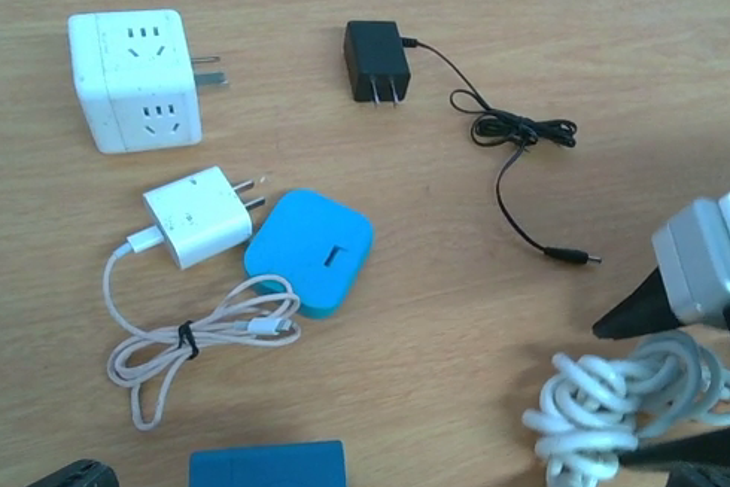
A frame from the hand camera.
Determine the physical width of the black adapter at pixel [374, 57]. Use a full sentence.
The black adapter at pixel [374, 57] is roughly 4.0 centimetres across.
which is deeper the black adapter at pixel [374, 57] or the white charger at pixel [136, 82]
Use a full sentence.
From the camera's viewpoint, the farther of the black adapter at pixel [374, 57] and the white charger at pixel [136, 82] is the black adapter.
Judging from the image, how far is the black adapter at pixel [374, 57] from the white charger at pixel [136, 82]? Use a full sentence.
A string stretched from the black adapter at pixel [374, 57] to the white charger at pixel [136, 82] would measure 14.9 centimetres.
